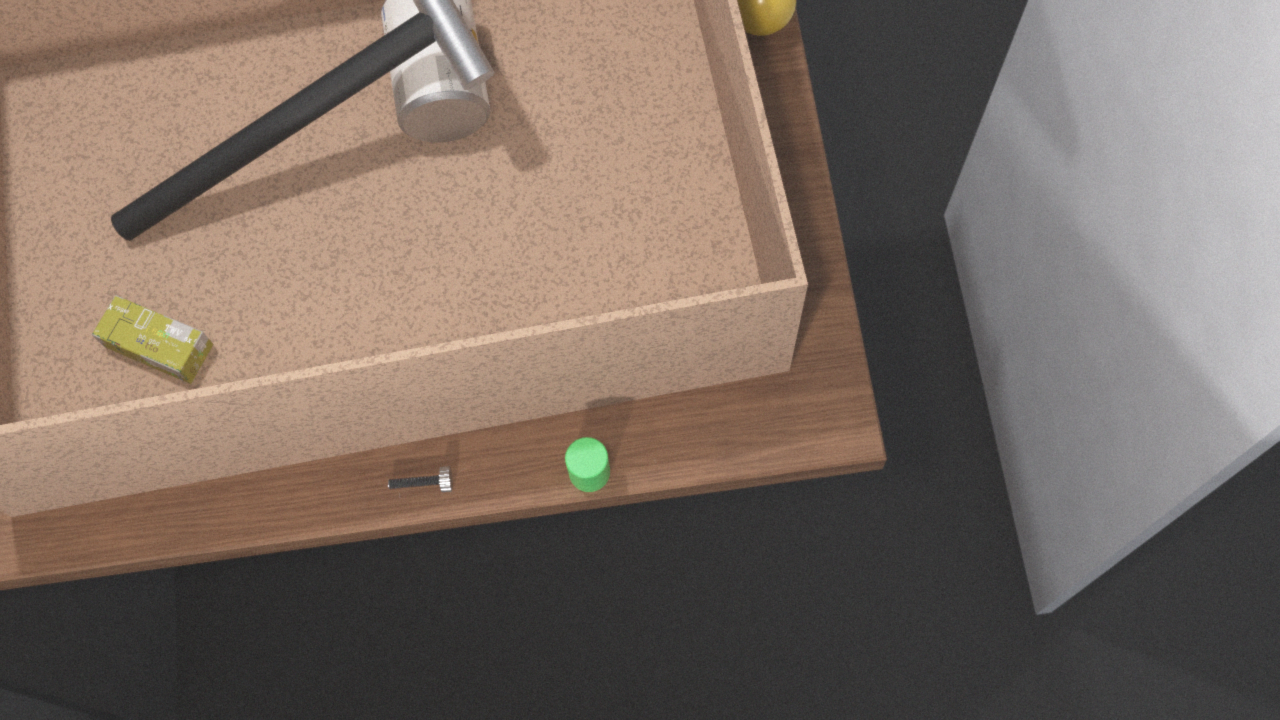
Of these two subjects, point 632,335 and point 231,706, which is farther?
point 231,706

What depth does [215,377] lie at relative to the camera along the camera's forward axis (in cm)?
112.8

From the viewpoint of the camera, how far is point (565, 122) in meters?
1.20

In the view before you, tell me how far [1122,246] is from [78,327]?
0.94 metres

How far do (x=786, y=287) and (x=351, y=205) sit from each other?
1.317 feet

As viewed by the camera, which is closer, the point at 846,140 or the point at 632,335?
the point at 632,335

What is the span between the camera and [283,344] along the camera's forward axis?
1136mm

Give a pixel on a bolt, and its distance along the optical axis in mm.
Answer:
(427, 480), 1085 mm

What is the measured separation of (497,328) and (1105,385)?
0.70 m

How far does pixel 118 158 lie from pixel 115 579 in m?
0.69

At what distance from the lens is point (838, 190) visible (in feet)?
6.89

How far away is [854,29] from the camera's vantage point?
7.191 feet

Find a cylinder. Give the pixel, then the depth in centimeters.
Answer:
(587, 464), 105.8 centimeters

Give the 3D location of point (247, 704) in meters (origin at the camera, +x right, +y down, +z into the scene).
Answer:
(-0.504, 0.443, 1.870)

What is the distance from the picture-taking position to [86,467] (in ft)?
3.37

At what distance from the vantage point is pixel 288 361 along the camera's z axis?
113.1 centimetres

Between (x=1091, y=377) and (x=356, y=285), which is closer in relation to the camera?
(x=356, y=285)

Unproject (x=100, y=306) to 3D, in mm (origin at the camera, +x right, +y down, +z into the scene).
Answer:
(-427, -42, 1151)

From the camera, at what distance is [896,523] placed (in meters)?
1.93
